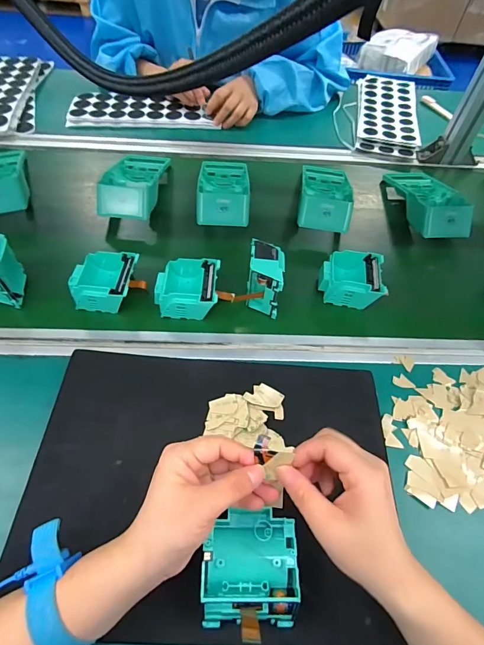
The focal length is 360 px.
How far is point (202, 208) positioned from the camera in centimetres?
54.2

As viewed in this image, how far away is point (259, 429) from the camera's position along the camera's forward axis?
36.8 cm

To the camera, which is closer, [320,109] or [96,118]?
[96,118]

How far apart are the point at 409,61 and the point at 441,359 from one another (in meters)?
1.57

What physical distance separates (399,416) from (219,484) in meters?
0.24

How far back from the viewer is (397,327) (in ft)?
1.58

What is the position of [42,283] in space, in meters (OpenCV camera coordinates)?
(-0.287, -0.056, 0.521)

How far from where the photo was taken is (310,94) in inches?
30.98

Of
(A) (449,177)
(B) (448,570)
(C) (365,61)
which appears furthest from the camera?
(C) (365,61)

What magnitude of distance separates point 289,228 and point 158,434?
1.218 ft

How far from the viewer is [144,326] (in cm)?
46.2

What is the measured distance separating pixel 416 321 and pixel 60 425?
0.45 m

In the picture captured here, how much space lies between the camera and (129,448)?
1.183 ft

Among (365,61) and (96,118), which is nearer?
(96,118)

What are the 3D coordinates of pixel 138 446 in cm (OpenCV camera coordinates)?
(-10.3, 12.4, 36.2)

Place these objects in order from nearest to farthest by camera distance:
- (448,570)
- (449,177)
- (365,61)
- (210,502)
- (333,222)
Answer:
(210,502) → (448,570) → (333,222) → (449,177) → (365,61)

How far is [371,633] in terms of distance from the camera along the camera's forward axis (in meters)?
0.29

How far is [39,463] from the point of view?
34.4cm

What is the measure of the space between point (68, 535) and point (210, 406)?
0.17 meters

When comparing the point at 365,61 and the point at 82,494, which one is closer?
the point at 82,494

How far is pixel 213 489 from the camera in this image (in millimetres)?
249

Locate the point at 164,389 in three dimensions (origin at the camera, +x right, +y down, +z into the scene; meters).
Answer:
(-0.084, 0.073, 0.396)

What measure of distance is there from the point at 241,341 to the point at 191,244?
19.0 cm
